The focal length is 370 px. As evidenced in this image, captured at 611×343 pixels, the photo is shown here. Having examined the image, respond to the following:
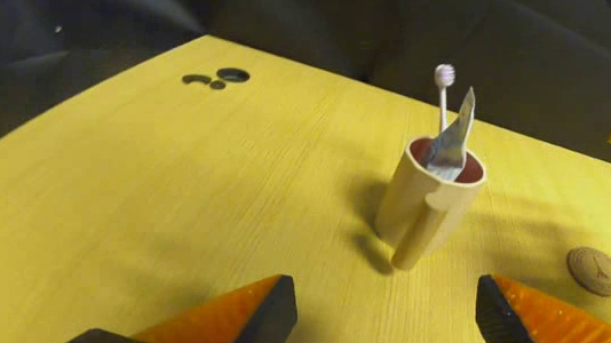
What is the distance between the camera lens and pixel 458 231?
34.8cm

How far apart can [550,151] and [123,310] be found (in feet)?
2.239

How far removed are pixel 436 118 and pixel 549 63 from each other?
0.723 feet

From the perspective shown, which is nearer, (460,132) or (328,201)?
(460,132)

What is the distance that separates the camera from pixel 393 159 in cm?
43.7

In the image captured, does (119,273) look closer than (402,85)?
Yes

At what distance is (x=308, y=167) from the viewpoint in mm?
392

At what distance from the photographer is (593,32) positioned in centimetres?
39.7

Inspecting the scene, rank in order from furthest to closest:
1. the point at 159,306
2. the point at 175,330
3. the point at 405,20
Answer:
the point at 405,20, the point at 159,306, the point at 175,330

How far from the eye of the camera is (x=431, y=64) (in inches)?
21.47

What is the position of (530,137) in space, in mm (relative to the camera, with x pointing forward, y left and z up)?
(590, -417, 63)

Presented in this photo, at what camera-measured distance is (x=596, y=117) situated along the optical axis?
504mm

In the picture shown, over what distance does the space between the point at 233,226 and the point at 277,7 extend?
428 millimetres

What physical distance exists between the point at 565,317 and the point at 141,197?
1.023ft

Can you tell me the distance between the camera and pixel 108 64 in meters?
0.604

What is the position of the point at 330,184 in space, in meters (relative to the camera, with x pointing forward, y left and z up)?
(0.375, -0.025, -0.015)

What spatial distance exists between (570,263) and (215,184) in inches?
15.08

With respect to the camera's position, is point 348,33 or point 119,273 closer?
point 119,273

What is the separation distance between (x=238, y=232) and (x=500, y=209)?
0.977ft

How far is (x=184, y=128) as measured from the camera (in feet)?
1.309

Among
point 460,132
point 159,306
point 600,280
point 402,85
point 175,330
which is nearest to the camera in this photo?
point 175,330

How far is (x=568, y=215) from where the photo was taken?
398mm

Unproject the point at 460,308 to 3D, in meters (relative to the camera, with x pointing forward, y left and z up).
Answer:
(0.266, -0.119, -0.133)
